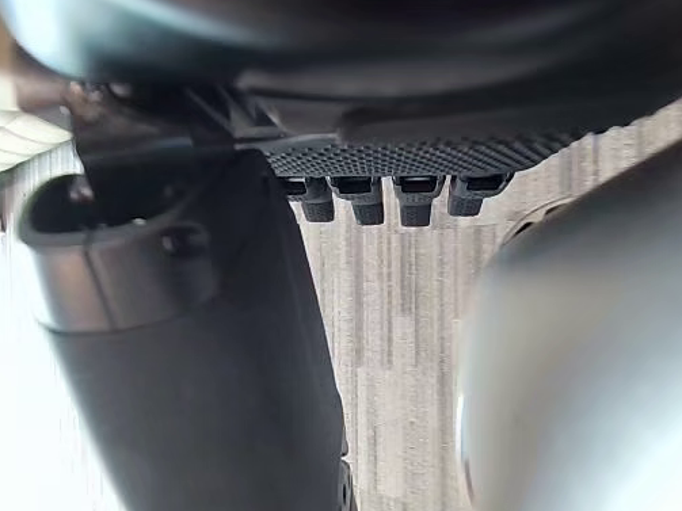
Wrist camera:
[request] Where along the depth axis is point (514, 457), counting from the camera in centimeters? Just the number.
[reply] 7.3
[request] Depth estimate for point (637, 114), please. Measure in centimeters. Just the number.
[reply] 5.6
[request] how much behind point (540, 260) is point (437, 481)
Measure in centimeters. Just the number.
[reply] 61.3
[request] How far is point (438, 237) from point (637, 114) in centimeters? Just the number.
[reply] 65.9
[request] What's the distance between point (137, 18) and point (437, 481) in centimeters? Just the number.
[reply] 79.4
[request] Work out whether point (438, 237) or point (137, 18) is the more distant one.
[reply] point (438, 237)
